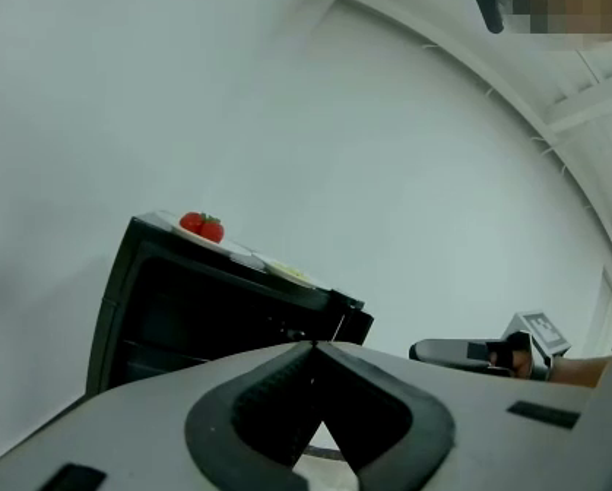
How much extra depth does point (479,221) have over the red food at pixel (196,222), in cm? 87.0 cm
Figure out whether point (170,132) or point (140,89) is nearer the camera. point (140,89)
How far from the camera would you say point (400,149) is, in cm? 106.3 cm
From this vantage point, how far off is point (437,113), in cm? 108.6 cm
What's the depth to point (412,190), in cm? 108.1 cm
